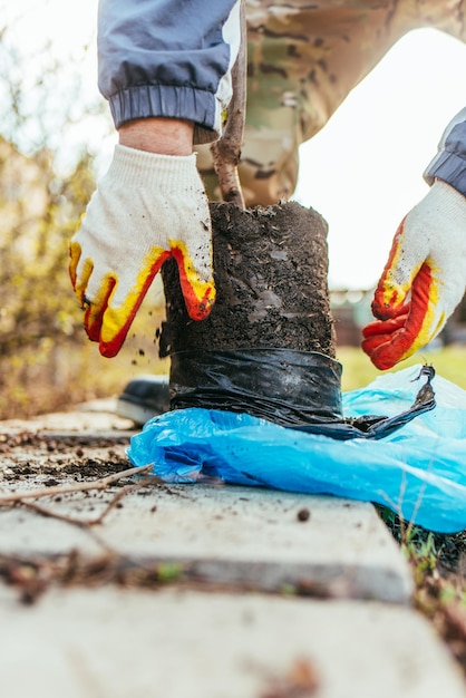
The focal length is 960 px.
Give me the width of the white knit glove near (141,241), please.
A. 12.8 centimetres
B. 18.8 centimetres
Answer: A
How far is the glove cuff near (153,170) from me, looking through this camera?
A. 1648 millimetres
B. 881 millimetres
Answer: B
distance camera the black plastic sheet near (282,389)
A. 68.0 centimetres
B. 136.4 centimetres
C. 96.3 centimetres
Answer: C
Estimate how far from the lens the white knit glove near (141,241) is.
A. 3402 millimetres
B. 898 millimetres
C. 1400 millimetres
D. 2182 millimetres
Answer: B
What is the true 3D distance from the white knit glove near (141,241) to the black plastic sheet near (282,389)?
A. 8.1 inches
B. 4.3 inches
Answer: A
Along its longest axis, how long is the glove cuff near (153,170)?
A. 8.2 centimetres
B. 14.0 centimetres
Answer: A
